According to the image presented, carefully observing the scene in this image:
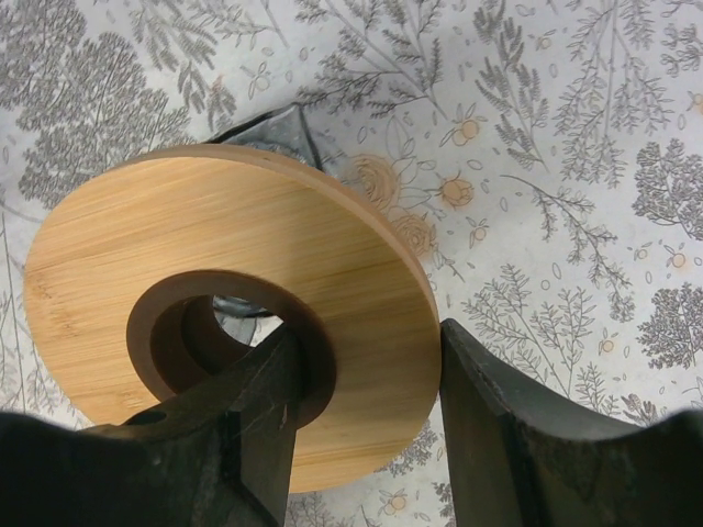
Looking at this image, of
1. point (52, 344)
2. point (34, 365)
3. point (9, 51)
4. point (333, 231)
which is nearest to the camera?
point (333, 231)

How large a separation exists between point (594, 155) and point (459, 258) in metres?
0.106

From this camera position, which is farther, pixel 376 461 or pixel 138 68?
pixel 138 68

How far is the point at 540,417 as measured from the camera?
69 mm

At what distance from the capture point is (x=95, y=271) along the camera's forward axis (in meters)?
0.127

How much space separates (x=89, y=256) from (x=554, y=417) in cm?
11.5

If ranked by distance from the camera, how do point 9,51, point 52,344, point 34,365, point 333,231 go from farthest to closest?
point 34,365, point 9,51, point 52,344, point 333,231

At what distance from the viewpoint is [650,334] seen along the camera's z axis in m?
0.307

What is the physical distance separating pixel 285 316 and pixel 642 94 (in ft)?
0.915

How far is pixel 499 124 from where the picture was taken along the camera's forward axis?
0.937 feet

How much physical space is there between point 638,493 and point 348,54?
27.9 centimetres

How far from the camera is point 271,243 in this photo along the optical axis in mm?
116

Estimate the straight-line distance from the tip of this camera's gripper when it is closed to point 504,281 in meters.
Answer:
0.177

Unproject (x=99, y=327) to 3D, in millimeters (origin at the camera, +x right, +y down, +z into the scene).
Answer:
(-71, 18, 136)

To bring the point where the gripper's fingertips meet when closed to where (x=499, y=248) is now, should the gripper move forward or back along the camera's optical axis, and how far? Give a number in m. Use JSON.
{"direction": "forward", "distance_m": 0.148}

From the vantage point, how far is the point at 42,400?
0.305 m

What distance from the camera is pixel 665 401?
1.030 ft

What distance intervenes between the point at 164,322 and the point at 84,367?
0.100 ft

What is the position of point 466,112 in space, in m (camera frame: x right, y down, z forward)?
(0.069, -0.091, 0.284)

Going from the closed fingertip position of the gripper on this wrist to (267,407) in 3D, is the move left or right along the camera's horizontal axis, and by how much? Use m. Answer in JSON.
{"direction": "left", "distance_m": 0.023}

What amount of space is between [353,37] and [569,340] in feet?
0.767

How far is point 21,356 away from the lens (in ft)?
0.987

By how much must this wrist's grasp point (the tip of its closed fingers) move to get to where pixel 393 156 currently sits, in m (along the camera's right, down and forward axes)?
(0.020, -0.085, 0.138)

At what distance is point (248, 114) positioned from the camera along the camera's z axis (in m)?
0.282

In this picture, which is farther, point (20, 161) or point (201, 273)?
point (20, 161)

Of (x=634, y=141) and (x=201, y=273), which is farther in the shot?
(x=634, y=141)

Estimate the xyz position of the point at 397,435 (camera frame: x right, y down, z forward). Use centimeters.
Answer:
(1.4, 5.2, 14.2)
